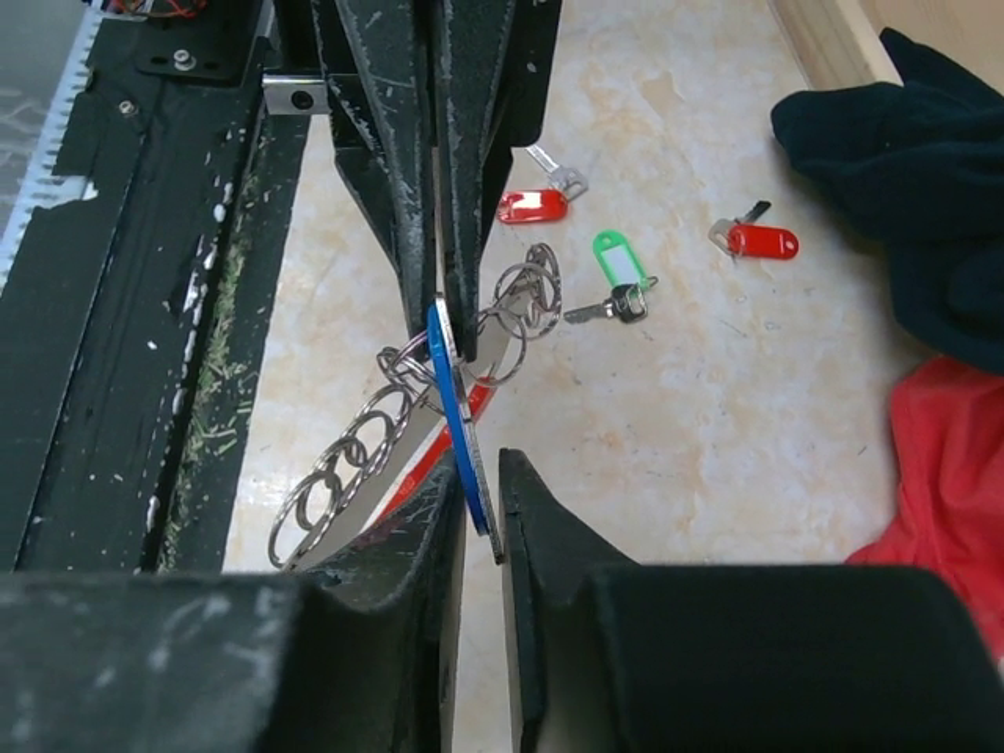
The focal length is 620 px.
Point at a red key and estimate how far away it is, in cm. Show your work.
Location: (758, 242)
Opposite edges: (727, 238), (798, 245)
Size in the image = sqrt((798 - 727)^2 + (245 - 238)^2) = 71 px
True size ≈ 4.9 cm
Distance = focal length * true size / size in the image = 620 * 4.9 / 71 = 42.8 cm
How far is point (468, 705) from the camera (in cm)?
31.0
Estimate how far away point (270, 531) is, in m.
0.33
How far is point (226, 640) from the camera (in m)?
0.03
